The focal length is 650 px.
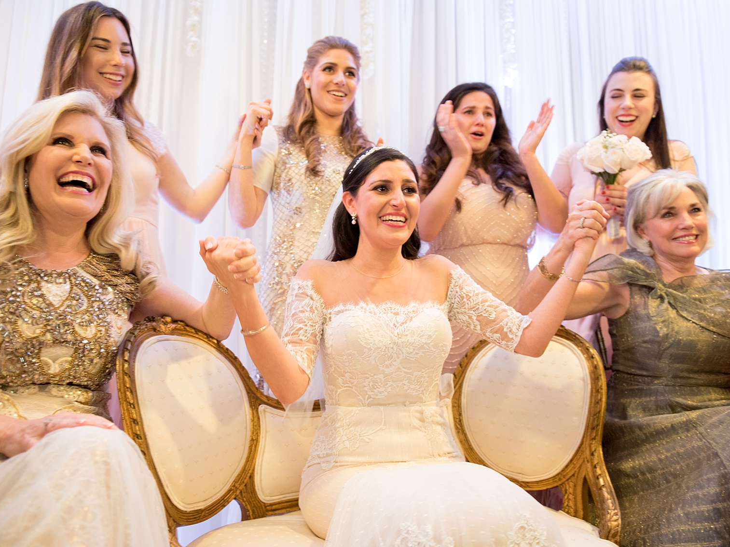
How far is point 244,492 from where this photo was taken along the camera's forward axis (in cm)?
201

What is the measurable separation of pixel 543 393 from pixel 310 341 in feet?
2.79

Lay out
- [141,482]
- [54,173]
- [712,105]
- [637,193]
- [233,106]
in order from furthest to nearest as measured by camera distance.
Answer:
1. [712,105]
2. [233,106]
3. [637,193]
4. [54,173]
5. [141,482]

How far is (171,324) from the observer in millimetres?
1986

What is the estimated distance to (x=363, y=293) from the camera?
2.04 meters

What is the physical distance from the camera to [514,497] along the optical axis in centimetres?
149

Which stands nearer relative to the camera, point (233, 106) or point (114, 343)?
point (114, 343)

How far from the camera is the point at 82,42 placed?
8.08ft

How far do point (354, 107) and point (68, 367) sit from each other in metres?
1.69

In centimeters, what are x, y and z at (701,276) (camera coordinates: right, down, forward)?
(126, 1, 245)

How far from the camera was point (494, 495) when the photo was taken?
4.84 ft

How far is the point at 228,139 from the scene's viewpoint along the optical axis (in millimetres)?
3216

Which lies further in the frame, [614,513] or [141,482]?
[614,513]

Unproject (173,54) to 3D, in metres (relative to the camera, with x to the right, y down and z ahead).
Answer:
(-0.96, -1.10, 3.23)

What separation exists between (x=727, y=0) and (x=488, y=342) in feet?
10.8

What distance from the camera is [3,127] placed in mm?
3143

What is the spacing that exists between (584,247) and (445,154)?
1.06m

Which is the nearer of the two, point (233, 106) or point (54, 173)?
point (54, 173)

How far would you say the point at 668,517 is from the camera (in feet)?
6.37

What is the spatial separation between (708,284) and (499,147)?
1052 mm

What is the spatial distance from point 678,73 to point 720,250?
1128 mm

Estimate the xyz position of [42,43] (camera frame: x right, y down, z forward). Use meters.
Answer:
(-1.62, -1.16, 3.21)

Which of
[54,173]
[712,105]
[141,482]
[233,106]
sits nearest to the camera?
[141,482]
